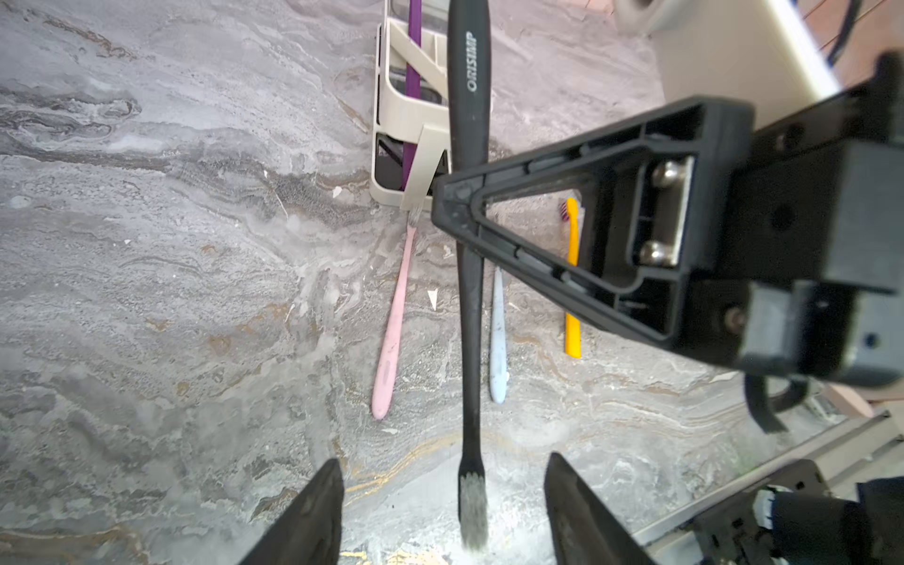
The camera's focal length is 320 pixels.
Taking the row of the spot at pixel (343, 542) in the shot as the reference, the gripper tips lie above it.
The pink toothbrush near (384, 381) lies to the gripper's left.
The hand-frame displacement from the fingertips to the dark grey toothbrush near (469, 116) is 0.8 cm to the right, 8.8 cm up and 5.0 cm forward.
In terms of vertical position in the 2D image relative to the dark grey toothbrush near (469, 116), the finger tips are further down.
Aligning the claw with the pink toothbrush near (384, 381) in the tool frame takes 4.6 cm to the left and 8.4 cm down.
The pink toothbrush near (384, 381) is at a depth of 24.7 cm.
